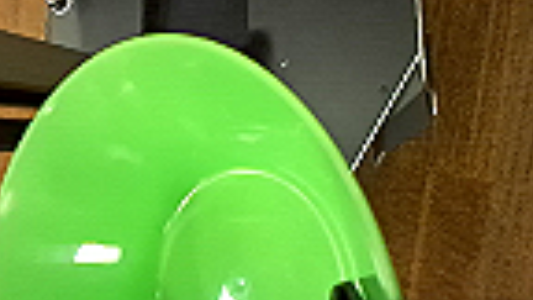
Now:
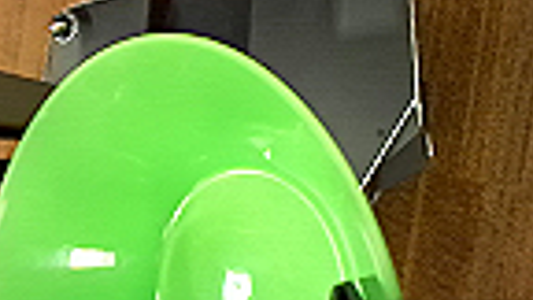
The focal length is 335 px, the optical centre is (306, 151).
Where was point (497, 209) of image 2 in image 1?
[505, 209]
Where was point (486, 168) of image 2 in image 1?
[494, 168]
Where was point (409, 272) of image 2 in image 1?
[416, 269]
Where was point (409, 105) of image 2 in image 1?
moved
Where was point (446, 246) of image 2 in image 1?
[453, 245]
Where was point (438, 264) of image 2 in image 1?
[446, 263]
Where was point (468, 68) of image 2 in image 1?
[475, 66]
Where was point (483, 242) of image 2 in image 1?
[490, 241]
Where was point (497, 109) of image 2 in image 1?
[506, 109]
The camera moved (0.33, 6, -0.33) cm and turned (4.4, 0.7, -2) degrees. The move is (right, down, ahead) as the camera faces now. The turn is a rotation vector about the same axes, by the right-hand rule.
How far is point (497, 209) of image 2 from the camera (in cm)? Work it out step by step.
Match in image 1: (505, 209)
Lens distortion: small
Corrected for the turn = (505, 209) rotated by (-4.4, -0.7, 2) degrees = (500, 242)
Disparity in y = 242 - 209 = 33 px
Pixels from centre = 242 - 151 = 91 px
Depth = (focal length * move down - pixels from centre * move ahead) / disparity = (335 * 6 - 91 * (-0.33)) / 33 = (2010 - (-30.03)) / 33 = 2040.03 / 33 = 61.8 cm
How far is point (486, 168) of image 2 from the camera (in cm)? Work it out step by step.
Match in image 1: (494, 168)
Lens distortion: small
Corrected for the turn = (494, 168) rotated by (-4.4, -0.7, 2) degrees = (489, 200)
Disparity in y = 200 - 168 = 32 px
Pixels from centre = 200 - 151 = 49 px
Depth = (focal length * move down - pixels from centre * move ahead) / disparity = (335 * 6 - 49 * (-0.33)) / 32 = (2010 - (-16.17)) / 32 = 2026.17 / 32 = 63.3 cm
